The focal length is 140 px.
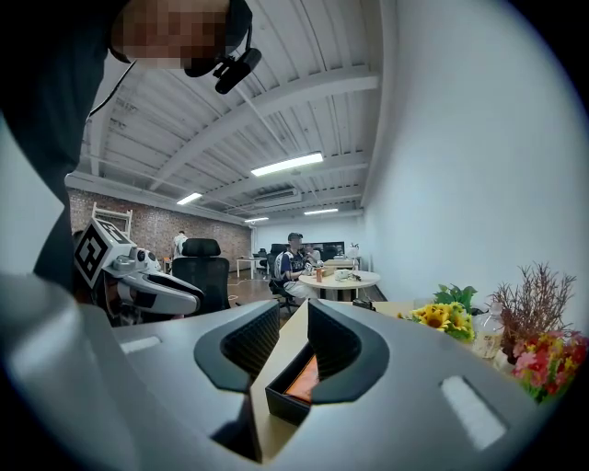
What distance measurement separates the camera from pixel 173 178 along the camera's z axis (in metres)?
2.720

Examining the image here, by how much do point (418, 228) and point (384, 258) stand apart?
5.023 feet

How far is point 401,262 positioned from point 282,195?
128.63 inches

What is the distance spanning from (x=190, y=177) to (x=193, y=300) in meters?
4.009

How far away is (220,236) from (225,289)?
4.176 meters

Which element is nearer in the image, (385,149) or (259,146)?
(385,149)

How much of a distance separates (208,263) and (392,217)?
8.181ft

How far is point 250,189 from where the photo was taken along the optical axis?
331.6cm

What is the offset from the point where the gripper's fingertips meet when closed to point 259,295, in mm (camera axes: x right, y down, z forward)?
(-834, 1438, 2983)

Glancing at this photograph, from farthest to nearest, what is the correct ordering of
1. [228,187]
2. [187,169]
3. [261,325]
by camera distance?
[228,187], [187,169], [261,325]

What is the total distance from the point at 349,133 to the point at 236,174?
264.5cm

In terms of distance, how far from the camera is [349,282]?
50.10 inches

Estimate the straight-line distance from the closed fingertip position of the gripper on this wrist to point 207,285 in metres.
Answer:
1.314

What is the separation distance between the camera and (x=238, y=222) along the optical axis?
5.196m

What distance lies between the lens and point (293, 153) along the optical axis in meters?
2.531

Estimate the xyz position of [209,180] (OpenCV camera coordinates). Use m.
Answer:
(-2.261, -1.399, 3.232)

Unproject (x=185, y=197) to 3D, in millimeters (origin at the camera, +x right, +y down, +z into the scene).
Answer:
(-2706, -894, 2877)

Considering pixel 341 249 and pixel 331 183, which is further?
pixel 341 249

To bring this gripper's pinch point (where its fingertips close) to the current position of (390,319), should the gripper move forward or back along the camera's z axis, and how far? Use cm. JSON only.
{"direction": "back", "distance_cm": 4.6}

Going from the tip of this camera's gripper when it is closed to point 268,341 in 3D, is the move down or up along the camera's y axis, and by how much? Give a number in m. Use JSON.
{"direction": "down", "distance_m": 0.024}

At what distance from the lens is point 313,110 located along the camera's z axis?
1586 millimetres

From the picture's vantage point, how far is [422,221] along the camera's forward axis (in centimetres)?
105.4

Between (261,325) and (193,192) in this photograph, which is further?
(193,192)

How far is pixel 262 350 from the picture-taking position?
2.98 inches

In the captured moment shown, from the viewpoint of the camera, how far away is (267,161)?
9.041ft

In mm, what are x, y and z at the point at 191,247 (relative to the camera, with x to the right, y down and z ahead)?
(-920, 132, 1079)

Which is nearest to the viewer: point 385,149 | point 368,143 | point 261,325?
point 261,325
